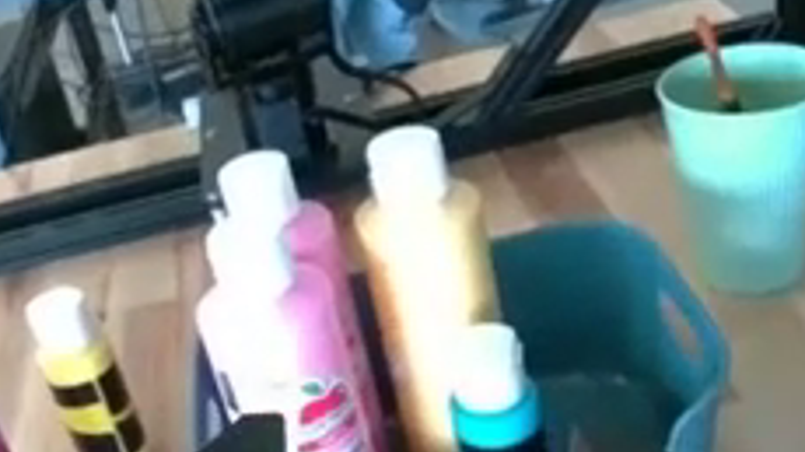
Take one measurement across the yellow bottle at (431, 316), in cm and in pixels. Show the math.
Physical size ≈ 4.5 cm
Edge pixels: (381, 326), (498, 303)
Size in the image = √((498 − 381)² + (326 − 303)²) = 119 px
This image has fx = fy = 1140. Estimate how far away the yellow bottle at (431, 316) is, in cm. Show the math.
Distance = focal length × physical size / size in the image = 1140 × 4.5 / 119 = 43.1 cm
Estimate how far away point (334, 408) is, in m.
0.404
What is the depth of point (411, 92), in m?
0.827
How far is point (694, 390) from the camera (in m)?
0.445
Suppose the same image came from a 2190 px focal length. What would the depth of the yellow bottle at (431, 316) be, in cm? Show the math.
Distance = focal length × physical size / size in the image = 2190 × 4.5 / 119 = 82.8 cm
